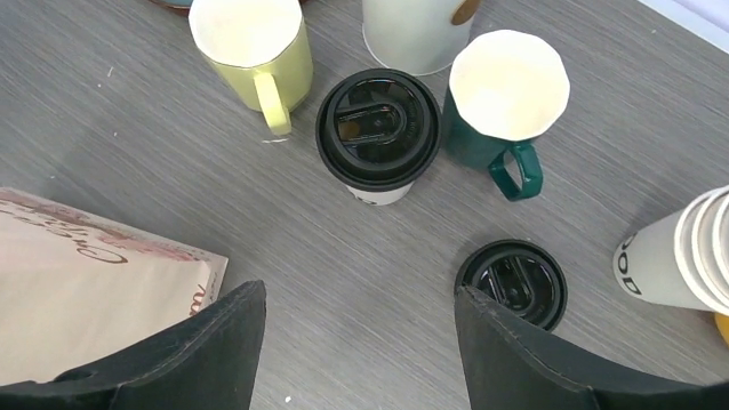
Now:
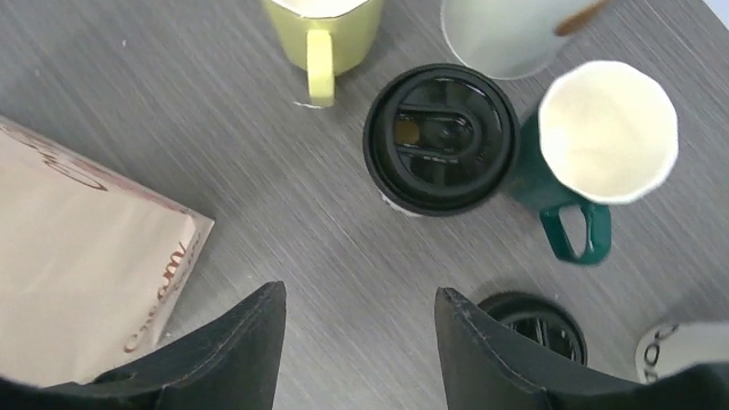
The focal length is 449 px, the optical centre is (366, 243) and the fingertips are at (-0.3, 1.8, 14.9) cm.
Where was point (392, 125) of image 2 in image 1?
[334, 127]
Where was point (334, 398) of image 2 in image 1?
[361, 377]
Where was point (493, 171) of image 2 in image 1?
[423, 139]
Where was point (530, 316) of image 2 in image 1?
[504, 256]
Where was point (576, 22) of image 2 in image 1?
[466, 10]
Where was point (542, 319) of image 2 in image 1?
[514, 255]
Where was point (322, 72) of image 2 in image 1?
[273, 106]
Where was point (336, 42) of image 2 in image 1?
[279, 81]
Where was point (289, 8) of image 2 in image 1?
[234, 64]
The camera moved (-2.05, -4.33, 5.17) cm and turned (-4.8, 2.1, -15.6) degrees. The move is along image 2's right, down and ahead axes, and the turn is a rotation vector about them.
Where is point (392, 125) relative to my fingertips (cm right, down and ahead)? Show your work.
Match in image 1: (334, 127)
Lens distortion: small
Corrected for the turn = (334, 127) rotated by (4.8, -2.1, 15.6) degrees = (355, 79)
Disparity in y = 79 - 125 = -46 px
Pixels from centre = 79 - 243 = -164 px
Depth = (focal length × move down - pixels from centre × move ahead) / disparity = (449 × (-4.33) - (-164) × 5.17) / (-46) = (-1944.17 - (-847.88)) / (-46) = -1096.29 / (-46) = 23.8 cm
Right of the camera = (x - centre x) × depth / focal length = (392 - 366) × 23.8 / 449 = 1.4 cm
Down from the camera = (y - centre y) × depth / focal length = (125 - 243) × 23.8 / 449 = -6.3 cm
From the fingertips = (right, down, depth) - fingertips = (1.4, -6.3, 23.8) - (-0.3, 1.8, 14.9) = (1.7, -8.1, 8.9) cm
Would the fingertips close on that exact spot? no
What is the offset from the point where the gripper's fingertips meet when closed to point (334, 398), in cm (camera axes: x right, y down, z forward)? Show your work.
Match in image 1: (361, 377)
Lens distortion: small
Corrected for the turn = (361, 377) rotated by (4.8, -2.1, 15.6) degrees = (315, 329)
Disparity in y = 329 - 398 = -69 px
Pixels from centre = 329 - 243 = 86 px
Depth = (focal length × move down - pixels from centre × move ahead) / disparity = (449 × (-4.33) - 86 × 5.17) / (-69) = (-1944.17 - 444.62) / (-69) = -2388.79 / (-69) = 34.6 cm
Right of the camera = (x - centre x) × depth / focal length = (334 - 366) × 34.6 / 449 = -2.5 cm
Down from the camera = (y - centre y) × depth / focal length = (398 - 243) × 34.6 / 449 = 11.9 cm
From the fingertips = (right, down, depth) - fingertips = (-2.5, 11.9, 34.6) - (-0.3, 1.8, 14.9) = (-2.2, 10.1, 19.7) cm
Would the fingertips close on that exact spot? no
